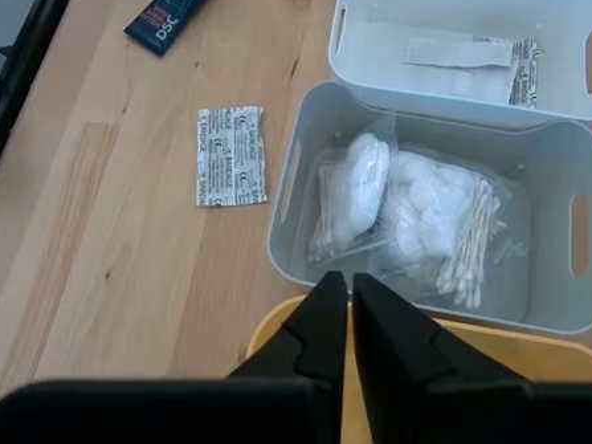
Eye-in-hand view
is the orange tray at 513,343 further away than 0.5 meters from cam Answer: No
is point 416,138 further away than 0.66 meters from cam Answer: No
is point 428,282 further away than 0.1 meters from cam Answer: Yes
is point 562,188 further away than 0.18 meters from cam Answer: Yes
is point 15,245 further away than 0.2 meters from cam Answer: Yes
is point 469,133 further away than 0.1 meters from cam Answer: Yes
